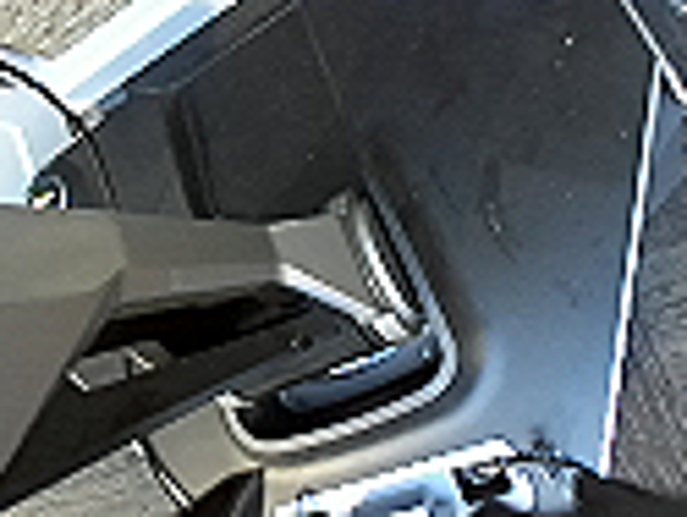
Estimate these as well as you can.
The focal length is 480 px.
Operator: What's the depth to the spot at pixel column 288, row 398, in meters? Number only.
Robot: 0.476
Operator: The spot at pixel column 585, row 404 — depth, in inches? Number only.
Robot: 14.1
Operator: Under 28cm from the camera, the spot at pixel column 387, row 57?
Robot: no
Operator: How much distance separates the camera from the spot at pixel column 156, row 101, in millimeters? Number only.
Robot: 540
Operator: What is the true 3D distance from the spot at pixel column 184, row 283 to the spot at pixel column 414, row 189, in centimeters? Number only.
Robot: 26.9
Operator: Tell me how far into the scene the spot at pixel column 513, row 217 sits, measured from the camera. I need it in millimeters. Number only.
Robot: 388
